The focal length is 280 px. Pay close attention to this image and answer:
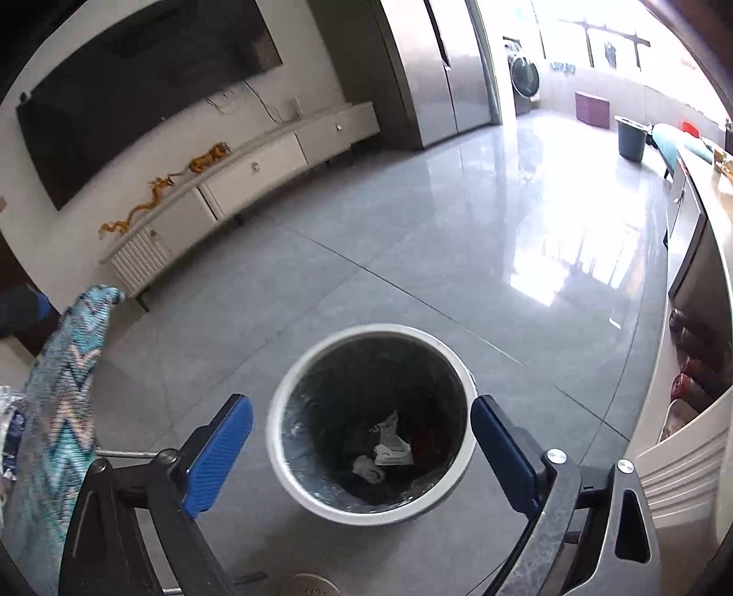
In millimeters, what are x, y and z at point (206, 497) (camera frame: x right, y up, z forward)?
(-51, -59, 69)

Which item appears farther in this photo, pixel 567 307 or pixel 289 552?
pixel 567 307

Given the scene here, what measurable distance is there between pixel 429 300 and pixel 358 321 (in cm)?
19.9

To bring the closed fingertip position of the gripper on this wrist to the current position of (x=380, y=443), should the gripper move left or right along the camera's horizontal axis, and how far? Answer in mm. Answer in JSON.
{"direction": "right", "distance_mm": 27}

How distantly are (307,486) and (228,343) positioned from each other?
69.9 centimetres

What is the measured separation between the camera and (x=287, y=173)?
4.635 feet

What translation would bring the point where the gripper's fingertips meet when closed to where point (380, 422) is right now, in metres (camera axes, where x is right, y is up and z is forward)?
(0.032, -0.145, 0.341)

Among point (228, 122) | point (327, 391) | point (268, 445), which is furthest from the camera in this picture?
point (228, 122)

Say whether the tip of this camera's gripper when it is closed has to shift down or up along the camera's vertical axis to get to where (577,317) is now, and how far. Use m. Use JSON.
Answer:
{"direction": "up", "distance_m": 0.041}

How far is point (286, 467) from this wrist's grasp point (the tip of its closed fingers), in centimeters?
22.7

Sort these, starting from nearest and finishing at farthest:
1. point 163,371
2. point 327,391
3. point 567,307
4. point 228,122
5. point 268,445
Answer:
point 268,445 < point 327,391 < point 567,307 < point 163,371 < point 228,122

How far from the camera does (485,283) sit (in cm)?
72.7

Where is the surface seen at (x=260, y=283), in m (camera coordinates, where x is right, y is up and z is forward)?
(-0.387, 0.136, 1.028)

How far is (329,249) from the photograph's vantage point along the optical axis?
104.0 cm

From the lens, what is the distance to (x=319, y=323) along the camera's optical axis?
802mm

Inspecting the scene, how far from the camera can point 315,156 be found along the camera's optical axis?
145.8cm

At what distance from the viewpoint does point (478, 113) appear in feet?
5.211

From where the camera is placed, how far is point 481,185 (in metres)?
1.090

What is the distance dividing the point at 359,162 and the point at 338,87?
65.7 centimetres

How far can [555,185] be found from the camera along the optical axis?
0.980 metres

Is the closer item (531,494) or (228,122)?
(531,494)

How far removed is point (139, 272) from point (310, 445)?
1.390m

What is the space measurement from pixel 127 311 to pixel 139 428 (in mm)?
995

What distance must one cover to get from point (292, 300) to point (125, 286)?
3.417 ft

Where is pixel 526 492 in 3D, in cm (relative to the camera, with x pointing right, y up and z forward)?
(5.0, -5.3, 6.3)

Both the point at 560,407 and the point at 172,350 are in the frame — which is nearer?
the point at 560,407

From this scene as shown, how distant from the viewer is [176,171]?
1.198 metres
